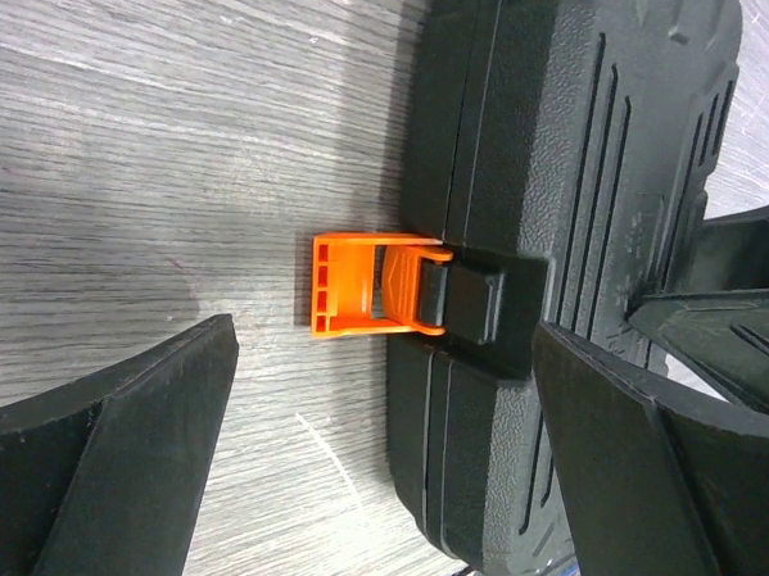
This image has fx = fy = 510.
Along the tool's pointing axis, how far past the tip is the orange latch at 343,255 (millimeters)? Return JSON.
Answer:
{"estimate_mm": 38}
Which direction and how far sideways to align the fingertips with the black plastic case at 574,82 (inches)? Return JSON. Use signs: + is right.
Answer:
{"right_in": 2.2}
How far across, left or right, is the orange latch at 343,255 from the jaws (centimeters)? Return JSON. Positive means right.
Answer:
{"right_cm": -1.5}
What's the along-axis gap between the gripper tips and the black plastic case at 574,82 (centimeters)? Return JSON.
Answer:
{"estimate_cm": 5.6}
